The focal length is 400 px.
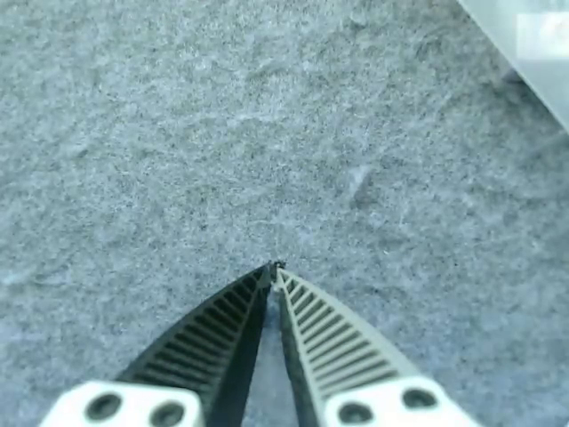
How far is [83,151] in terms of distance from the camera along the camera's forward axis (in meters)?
0.153

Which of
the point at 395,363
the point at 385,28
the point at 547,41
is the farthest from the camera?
the point at 385,28

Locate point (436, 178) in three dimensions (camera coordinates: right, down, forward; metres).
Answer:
(0.051, -0.011, 0.133)

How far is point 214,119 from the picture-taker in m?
0.147

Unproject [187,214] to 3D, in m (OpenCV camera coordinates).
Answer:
(-0.035, 0.001, 0.145)

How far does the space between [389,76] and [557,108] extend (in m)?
0.053

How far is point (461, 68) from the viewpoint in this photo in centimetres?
13.5

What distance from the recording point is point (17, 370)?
14.8cm

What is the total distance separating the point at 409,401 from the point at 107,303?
0.115 metres

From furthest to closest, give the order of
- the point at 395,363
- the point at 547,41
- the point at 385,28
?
the point at 385,28 → the point at 547,41 → the point at 395,363

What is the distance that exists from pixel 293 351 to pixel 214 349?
0.019 meters

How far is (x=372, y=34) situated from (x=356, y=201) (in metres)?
0.059

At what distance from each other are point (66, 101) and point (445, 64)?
0.461 ft

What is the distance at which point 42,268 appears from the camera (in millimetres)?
151

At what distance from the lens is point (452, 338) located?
0.128m

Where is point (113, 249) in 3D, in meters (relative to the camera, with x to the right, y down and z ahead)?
(-0.062, 0.013, 0.147)

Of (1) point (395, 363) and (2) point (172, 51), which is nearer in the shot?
(1) point (395, 363)

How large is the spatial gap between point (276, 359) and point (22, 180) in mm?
118

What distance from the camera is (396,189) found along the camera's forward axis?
0.442 ft

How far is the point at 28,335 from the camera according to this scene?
5.87 inches

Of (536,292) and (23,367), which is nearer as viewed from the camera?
(536,292)

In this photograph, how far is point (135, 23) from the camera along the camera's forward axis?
15.6cm

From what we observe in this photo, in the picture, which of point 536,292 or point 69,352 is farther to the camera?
point 69,352
